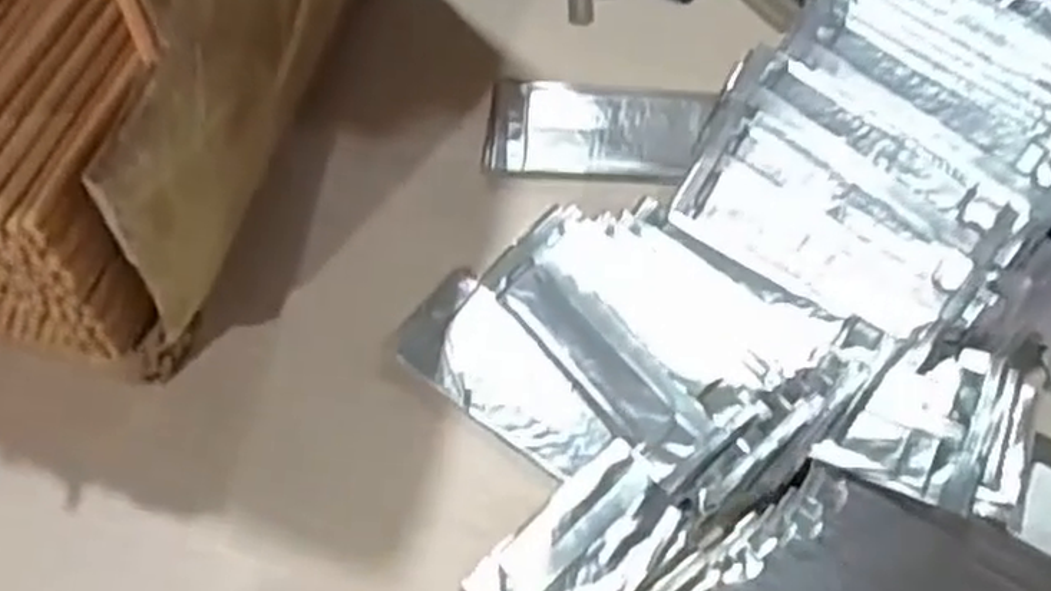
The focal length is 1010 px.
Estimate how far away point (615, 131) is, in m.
0.46
